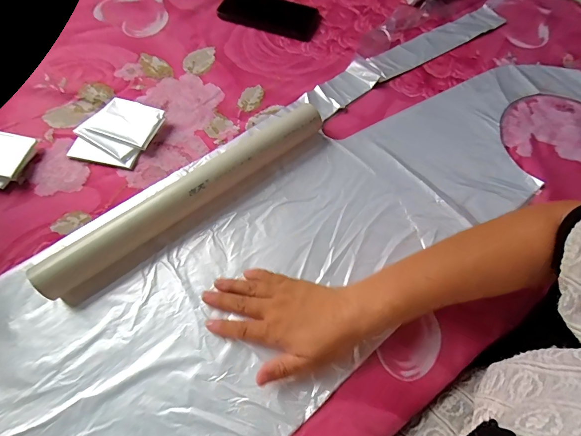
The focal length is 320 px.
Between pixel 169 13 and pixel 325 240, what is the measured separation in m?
0.469

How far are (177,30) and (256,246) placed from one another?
1.302 feet

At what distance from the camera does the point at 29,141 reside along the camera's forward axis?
39.7cm

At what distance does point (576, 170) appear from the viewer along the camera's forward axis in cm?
42.5

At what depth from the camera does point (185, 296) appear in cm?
33.6

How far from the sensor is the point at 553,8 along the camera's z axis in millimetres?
562

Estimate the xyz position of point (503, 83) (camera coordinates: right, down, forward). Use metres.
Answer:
(0.320, -0.202, 0.480)

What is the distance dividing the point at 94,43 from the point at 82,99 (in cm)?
11.3

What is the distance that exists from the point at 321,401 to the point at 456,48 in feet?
1.812

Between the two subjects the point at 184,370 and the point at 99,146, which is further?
the point at 99,146

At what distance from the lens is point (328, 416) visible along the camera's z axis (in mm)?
296

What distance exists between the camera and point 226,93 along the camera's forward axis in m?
0.465

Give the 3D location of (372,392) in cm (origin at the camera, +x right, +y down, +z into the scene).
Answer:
(7.8, 16.7, 30.6)

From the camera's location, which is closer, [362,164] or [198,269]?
[198,269]

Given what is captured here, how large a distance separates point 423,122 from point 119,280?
431 millimetres

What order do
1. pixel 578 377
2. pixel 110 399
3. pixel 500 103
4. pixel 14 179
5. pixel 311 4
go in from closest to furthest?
pixel 578 377
pixel 110 399
pixel 14 179
pixel 500 103
pixel 311 4

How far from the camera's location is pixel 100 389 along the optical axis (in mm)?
294

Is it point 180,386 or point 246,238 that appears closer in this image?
point 180,386

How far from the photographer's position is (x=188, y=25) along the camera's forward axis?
0.524 m

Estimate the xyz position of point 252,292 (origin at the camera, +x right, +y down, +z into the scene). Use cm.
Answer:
(-3.9, 7.6, 32.3)

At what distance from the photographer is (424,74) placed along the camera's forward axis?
0.491 metres

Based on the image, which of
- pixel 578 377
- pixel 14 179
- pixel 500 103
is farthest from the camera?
pixel 500 103

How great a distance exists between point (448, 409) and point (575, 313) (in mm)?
150
